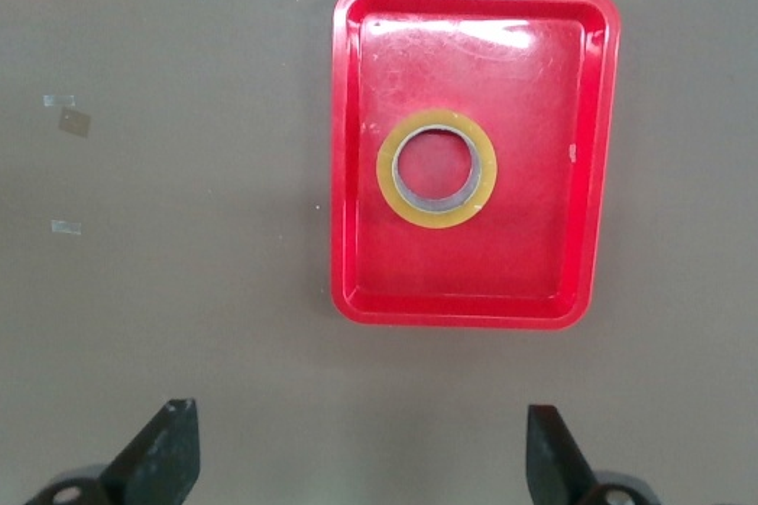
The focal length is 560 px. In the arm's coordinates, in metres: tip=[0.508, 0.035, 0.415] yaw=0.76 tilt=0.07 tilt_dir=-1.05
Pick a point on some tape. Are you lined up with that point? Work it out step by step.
Tape: pixel (444, 211)
Spot straight below the gripper: (395, 204)
Error right in the image ≈ 0.046 m
Error up in the image ≈ -0.007 m
Image right, in the arm's axes = (cos(yaw), sin(yaw)) = (cos(0.76), sin(0.76)) = (0.725, 0.689)
Image up, in the arm's axes = (-sin(yaw), cos(yaw)) = (-0.689, 0.725)
Move = error right × image right + error up × image up = 0.046 × (0.725, 0.689) + (-0.007) × (-0.689, 0.725) = (0.038, 0.027) m
New position = tip + move = (0.508, 0.035) + (0.038, 0.027) = (0.546, 0.062) m
Distance to move = √(0.038² + 0.027²) = 0.047 m
Lined up (within 0.02 m)? 0.047 ≥ 0.02, so no
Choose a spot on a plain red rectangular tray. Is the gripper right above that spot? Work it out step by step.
Plain red rectangular tray: pixel (514, 58)
Spot straight below the gripper: (395, 204)
Error right in the image ≈ 0.117 m
Error up in the image ≈ 0.136 m
Image right, in the arm's axes = (cos(yaw), sin(yaw)) = (cos(0.76), sin(0.76)) = (0.725, 0.689)
Image up, in the arm's axes = (-sin(yaw), cos(yaw)) = (-0.689, 0.725)
Move = error right × image right + error up × image up = 0.117 × (0.725, 0.689) + 0.136 × (-0.689, 0.725) = (-0.009, 0.179) m
New position = tip + move = (0.508, 0.035) + (-0.009, 0.179) = (0.499, 0.214) m
Distance to move = √((-0.009)² + 0.179²) = 0.179 m
Lined up (within 0.02 m)? 0.179 ≥ 0.02, so no
